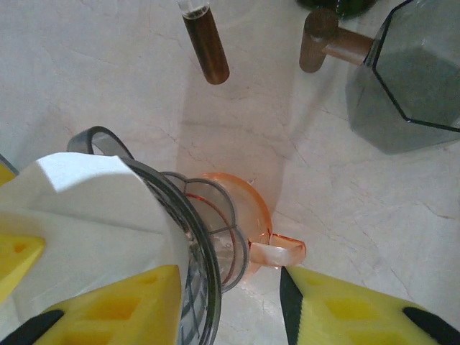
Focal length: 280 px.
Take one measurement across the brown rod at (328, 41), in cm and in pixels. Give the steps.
Real size ≈ 4.0 cm
Edge pixels: (302, 38), (370, 48)
Apparent size = √((370 - 302)² + (48 - 38)²) = 69 px
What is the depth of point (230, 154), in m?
0.27
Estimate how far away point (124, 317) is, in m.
0.07
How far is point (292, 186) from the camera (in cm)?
25.6
